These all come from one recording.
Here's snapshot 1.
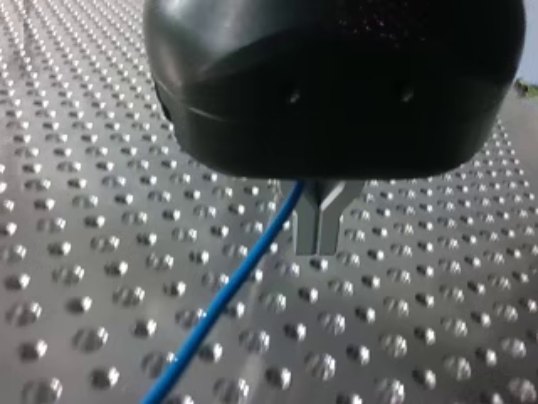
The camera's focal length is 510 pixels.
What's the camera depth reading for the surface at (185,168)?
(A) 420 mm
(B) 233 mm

(B)

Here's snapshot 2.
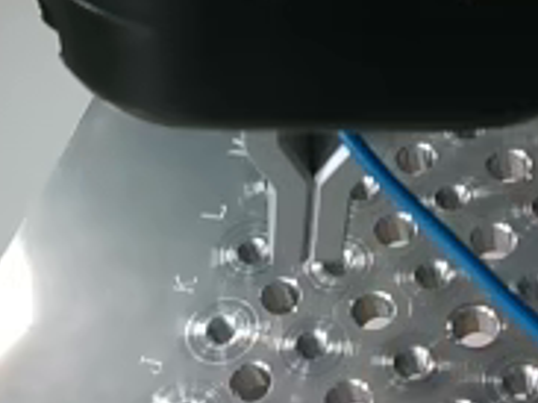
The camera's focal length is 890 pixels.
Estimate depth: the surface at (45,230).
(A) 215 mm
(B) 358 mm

(A)

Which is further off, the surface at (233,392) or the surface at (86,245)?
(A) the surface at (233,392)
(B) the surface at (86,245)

(B)

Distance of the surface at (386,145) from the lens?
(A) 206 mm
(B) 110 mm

(A)

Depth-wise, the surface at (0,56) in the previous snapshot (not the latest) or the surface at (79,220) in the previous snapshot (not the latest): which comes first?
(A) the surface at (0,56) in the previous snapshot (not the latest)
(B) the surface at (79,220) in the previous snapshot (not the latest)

(B)

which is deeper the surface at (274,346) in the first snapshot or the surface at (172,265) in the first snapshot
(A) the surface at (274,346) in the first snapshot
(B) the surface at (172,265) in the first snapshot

(B)

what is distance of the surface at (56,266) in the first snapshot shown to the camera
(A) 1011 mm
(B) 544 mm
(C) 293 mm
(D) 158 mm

(D)

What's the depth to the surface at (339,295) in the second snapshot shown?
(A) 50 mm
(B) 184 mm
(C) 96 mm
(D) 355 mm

(B)

